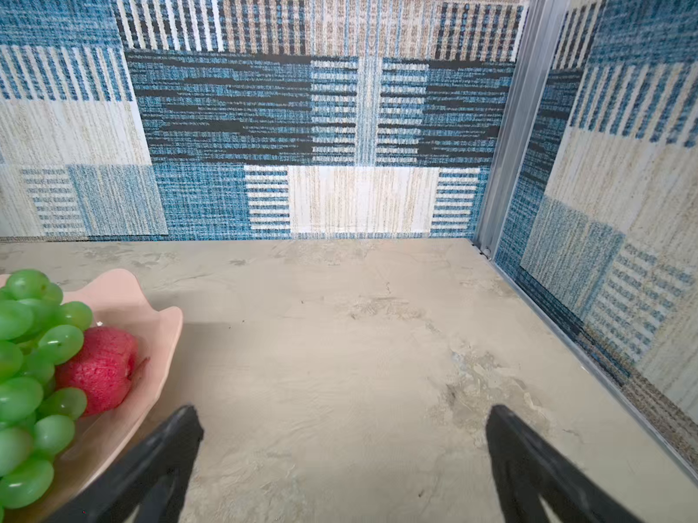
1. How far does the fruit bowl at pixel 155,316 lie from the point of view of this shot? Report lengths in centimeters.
Around 24.7 centimeters.
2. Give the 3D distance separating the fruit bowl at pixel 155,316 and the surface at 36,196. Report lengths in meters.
Around 0.433 meters.
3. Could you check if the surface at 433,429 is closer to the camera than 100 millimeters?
No.
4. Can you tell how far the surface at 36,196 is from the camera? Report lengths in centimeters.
Around 46.6 centimeters.
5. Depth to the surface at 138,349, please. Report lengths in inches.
Around 9.3 inches.
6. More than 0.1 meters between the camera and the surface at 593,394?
Yes.
